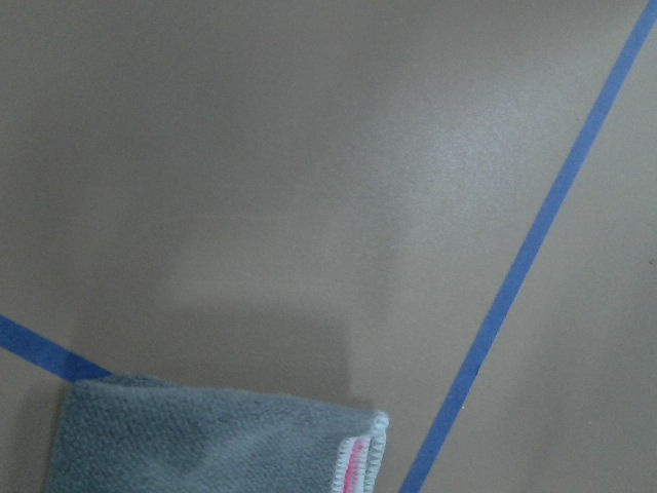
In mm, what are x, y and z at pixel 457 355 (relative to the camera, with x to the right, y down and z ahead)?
(64, 53, 237)

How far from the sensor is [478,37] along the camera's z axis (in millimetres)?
242

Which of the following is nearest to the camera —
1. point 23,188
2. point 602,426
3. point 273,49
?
point 23,188

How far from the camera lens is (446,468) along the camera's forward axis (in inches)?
9.23

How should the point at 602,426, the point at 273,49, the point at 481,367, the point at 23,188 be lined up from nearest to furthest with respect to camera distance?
the point at 23,188, the point at 273,49, the point at 481,367, the point at 602,426

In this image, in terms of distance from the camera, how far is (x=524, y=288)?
0.815 ft

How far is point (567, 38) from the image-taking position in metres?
0.258

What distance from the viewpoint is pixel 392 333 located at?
227 millimetres

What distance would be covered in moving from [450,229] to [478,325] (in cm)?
5.1

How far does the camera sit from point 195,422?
186 mm

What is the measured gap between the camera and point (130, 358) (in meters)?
0.194

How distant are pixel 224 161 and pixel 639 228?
0.233m

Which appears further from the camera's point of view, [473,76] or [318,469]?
[473,76]

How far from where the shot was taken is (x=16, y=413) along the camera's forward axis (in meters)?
0.182

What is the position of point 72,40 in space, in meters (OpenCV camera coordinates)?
(-0.102, -0.083, 0.189)

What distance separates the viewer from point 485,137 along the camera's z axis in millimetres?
243

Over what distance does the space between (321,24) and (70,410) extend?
19.4 cm

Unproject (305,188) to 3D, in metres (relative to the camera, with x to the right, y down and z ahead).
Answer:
(-0.010, -0.027, 0.216)

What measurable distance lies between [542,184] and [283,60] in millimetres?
148

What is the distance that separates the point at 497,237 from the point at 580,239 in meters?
0.053

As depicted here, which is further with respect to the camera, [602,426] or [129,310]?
[602,426]
